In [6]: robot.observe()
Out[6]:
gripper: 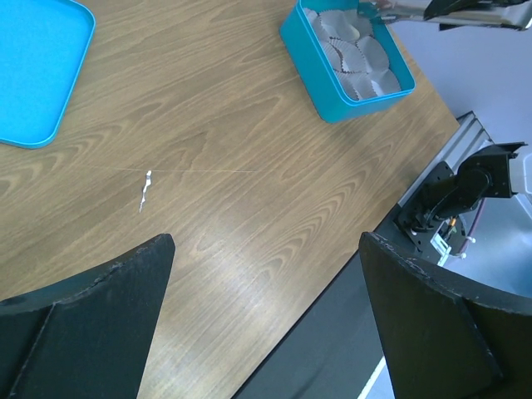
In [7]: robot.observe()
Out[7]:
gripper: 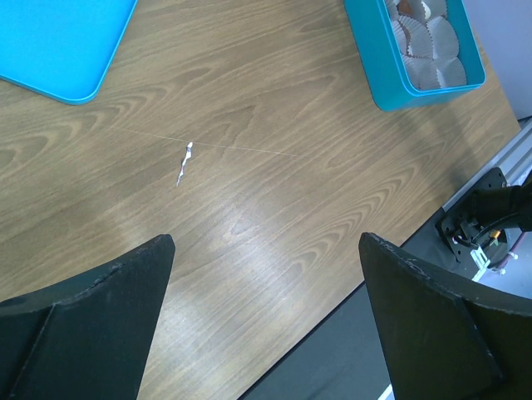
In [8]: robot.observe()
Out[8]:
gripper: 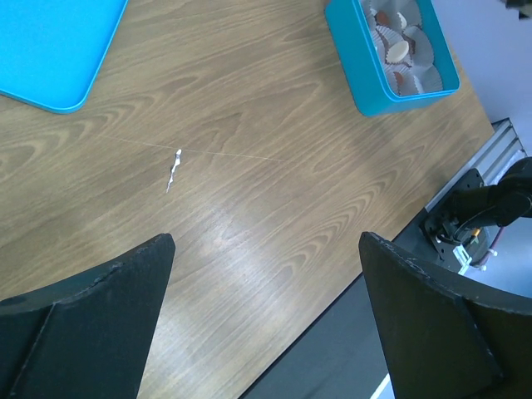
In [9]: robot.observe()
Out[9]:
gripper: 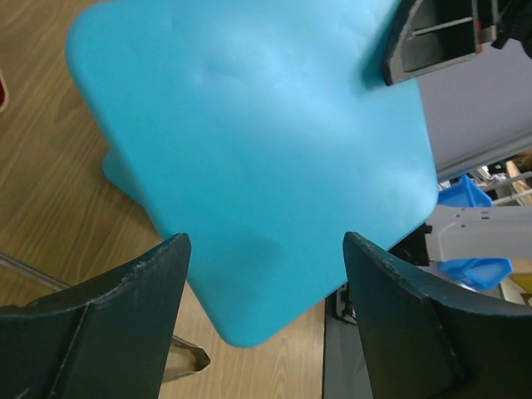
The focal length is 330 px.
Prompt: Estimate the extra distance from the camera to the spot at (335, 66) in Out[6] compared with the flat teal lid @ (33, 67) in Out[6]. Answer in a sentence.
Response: Seen from the camera, the spot at (335, 66) in Out[6] lies further off than the flat teal lid @ (33, 67) in Out[6] by about 17.6cm.

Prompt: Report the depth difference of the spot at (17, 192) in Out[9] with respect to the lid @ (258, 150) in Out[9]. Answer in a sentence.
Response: Depth-wise, the spot at (17, 192) in Out[9] exceeds the lid @ (258, 150) in Out[9] by 11.4cm.

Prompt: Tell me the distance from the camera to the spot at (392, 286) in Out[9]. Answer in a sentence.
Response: From the lens, the spot at (392, 286) in Out[9] is about 9.1cm away.

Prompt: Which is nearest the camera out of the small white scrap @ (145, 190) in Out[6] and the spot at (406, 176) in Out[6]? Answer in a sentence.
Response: Between the spot at (406, 176) in Out[6] and the small white scrap @ (145, 190) in Out[6], the nearer to the camera turns out to be the small white scrap @ (145, 190) in Out[6].

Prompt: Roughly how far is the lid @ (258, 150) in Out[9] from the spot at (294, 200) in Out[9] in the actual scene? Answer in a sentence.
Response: The distance of the lid @ (258, 150) in Out[9] from the spot at (294, 200) in Out[9] is about 3.5cm.

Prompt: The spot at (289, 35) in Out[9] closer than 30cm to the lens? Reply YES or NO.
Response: YES

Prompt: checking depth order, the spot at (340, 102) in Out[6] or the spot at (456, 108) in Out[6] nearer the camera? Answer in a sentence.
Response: The spot at (340, 102) in Out[6] and the spot at (456, 108) in Out[6] differ in depth, and the closer of them is the spot at (340, 102) in Out[6].

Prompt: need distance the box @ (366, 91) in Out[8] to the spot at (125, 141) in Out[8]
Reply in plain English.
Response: Straight-line distance, the box @ (366, 91) in Out[8] to the spot at (125, 141) in Out[8]: 32.5cm.

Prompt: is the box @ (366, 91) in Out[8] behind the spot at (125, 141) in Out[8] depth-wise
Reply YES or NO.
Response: YES

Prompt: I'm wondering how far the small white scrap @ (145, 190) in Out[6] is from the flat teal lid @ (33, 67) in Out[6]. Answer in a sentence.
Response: From the flat teal lid @ (33, 67) in Out[6] to the small white scrap @ (145, 190) in Out[6] it is 17.1cm.

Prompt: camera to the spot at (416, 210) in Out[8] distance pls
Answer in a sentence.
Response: Relative to the camera, the spot at (416, 210) in Out[8] sits at a depth of 49.5cm.

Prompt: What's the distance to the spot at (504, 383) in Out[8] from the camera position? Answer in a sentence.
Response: The distance between the lens and the spot at (504, 383) in Out[8] is 6.3cm.

